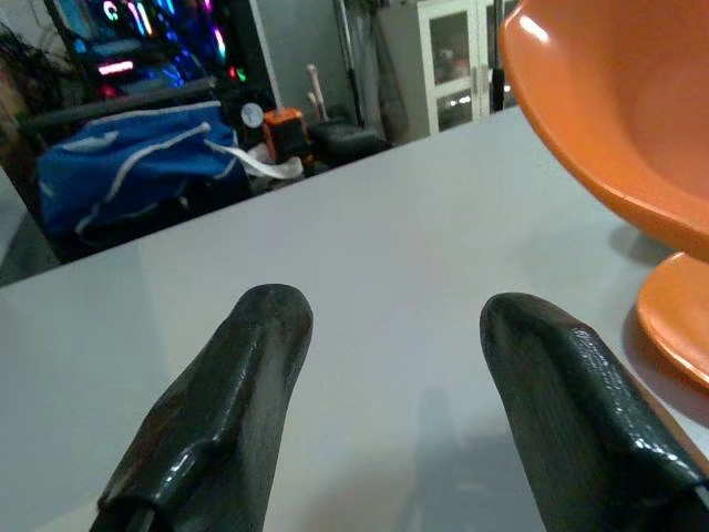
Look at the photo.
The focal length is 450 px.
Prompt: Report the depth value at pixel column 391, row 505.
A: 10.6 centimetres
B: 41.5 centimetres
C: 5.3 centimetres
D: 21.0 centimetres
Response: D

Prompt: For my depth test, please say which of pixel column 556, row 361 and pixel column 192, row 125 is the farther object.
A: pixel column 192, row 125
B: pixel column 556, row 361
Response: A

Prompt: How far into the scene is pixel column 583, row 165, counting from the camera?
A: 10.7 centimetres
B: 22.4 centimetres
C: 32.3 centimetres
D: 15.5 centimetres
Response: D

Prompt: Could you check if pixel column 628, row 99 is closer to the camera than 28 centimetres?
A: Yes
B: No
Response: A

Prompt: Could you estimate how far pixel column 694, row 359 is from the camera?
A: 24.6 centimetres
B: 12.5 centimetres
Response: A

